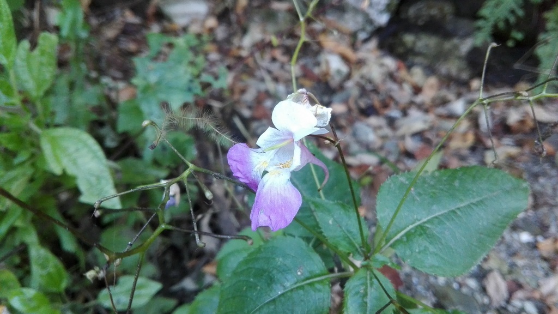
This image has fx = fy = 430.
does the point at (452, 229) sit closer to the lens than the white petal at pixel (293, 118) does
No.
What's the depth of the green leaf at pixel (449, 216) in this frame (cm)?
The distance from the camera to the green leaf at pixel (449, 216) is 12.0 centimetres.
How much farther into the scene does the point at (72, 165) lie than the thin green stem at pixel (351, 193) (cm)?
From the camera, the point at (72, 165) is more distant than the thin green stem at pixel (351, 193) by 3.1 centimetres.
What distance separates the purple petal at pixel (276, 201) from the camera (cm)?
From the viewpoint of this photo, the purple petal at pixel (276, 201) is 10.1 centimetres away.
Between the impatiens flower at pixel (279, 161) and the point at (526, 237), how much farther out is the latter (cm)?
The point at (526, 237) is farther from the camera than the impatiens flower at pixel (279, 161) by 5.9 centimetres.
